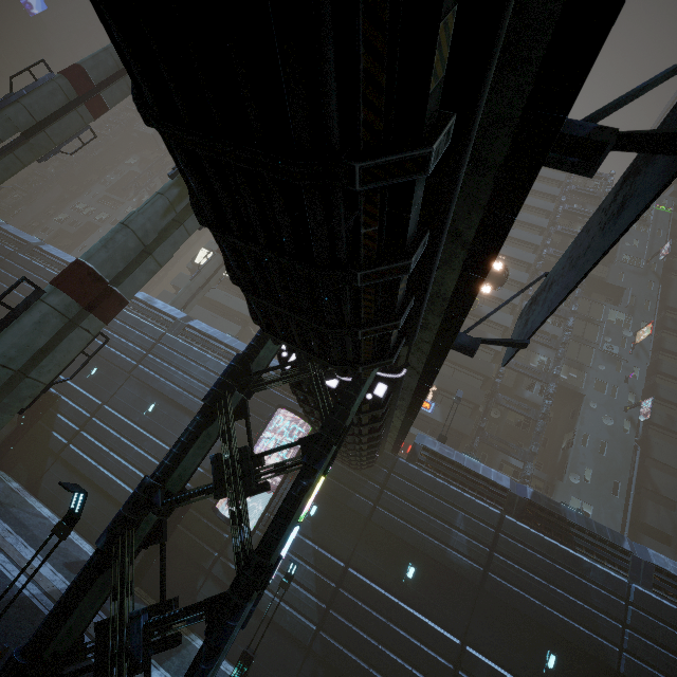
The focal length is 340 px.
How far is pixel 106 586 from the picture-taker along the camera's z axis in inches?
256

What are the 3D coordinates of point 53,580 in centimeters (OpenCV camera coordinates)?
(-1180, 1001, 1402)

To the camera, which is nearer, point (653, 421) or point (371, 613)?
point (371, 613)

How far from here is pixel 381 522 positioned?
58.3 ft

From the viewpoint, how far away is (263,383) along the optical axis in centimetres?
854

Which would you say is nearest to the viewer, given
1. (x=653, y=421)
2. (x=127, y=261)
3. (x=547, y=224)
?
(x=127, y=261)

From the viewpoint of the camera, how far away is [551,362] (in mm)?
34656

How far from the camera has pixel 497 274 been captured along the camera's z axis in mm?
19953

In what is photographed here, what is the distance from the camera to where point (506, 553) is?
16781 mm

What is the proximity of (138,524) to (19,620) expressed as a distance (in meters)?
10.0

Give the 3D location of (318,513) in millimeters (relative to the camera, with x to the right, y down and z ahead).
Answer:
(-1060, 9487, 18344)

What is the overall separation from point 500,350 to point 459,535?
65.3 feet

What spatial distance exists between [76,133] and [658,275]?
55.0 meters

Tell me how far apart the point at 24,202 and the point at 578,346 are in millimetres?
78314

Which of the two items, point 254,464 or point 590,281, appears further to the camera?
point 590,281

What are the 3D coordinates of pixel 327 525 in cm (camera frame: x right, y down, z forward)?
(-59, 996, 1806)

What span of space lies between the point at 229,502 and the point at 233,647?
15215 millimetres

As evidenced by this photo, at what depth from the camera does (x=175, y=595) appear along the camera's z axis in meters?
17.0

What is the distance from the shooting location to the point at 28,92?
15.9 m

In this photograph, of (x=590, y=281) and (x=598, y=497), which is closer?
(x=598, y=497)

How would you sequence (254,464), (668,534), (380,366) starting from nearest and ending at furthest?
1. (380,366)
2. (254,464)
3. (668,534)

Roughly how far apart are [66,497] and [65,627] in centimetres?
1808

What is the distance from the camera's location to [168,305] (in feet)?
88.0
